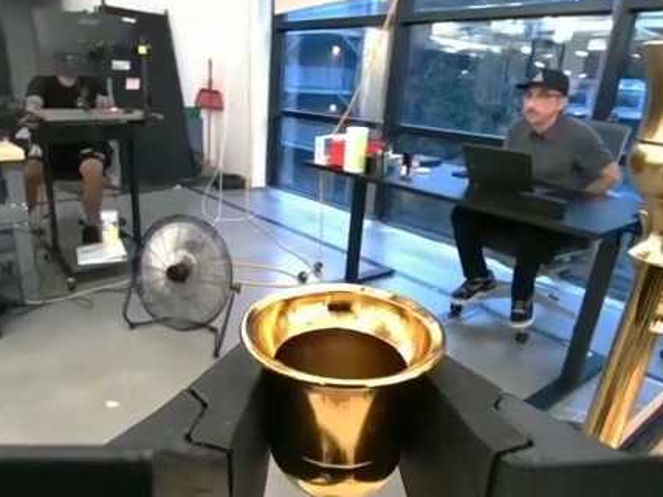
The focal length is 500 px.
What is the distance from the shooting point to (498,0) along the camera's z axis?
3828 millimetres

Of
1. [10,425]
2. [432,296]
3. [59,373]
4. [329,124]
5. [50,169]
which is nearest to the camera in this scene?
[10,425]

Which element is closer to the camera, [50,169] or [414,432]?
[414,432]

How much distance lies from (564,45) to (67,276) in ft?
11.758

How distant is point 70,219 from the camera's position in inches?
126.24

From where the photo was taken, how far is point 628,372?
13.2 cm

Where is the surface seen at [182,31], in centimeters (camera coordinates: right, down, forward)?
(-157.6, -228.0, 518.1)

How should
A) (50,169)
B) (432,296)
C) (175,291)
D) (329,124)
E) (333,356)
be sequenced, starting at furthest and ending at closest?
(329,124)
(432,296)
(50,169)
(175,291)
(333,356)

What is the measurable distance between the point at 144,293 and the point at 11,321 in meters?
0.747

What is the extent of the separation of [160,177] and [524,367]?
405.1 cm

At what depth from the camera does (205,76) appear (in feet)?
17.553

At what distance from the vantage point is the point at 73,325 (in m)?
2.465

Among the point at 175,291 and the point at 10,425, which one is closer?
the point at 10,425

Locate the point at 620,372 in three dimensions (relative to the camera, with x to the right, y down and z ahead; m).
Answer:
(0.073, 0.031, 0.133)

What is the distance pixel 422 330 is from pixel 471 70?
4.368 meters

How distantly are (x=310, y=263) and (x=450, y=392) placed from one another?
3.548m

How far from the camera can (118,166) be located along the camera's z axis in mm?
3689

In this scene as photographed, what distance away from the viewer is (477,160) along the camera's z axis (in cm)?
243.1

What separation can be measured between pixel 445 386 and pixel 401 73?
474.6 centimetres

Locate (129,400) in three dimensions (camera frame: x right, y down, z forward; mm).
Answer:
(-826, 621, 1956)

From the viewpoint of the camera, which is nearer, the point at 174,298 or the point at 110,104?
the point at 174,298

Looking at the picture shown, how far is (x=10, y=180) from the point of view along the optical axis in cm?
246.5

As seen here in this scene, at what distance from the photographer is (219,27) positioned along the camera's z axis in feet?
17.132
